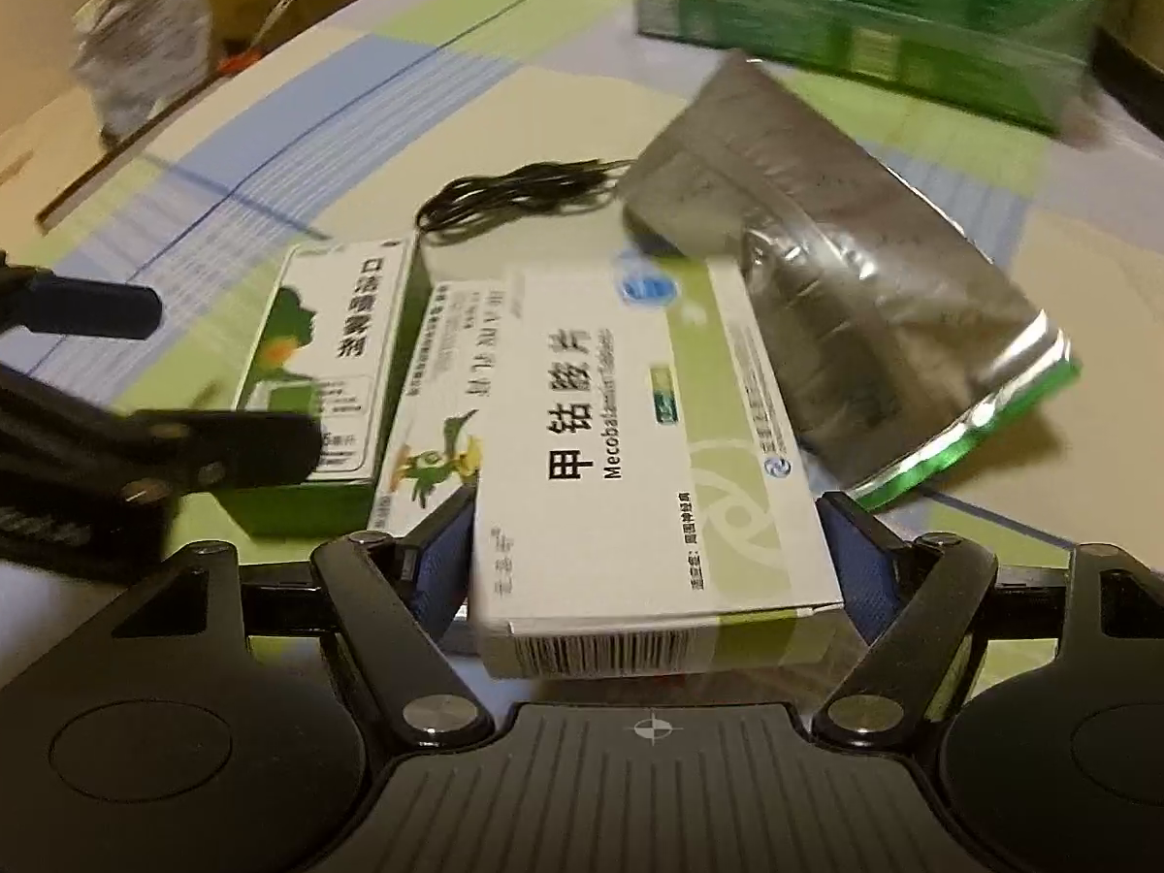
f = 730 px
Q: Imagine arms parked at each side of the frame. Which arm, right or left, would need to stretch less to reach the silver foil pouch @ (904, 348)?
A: Right
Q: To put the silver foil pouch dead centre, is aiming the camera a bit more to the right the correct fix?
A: Yes
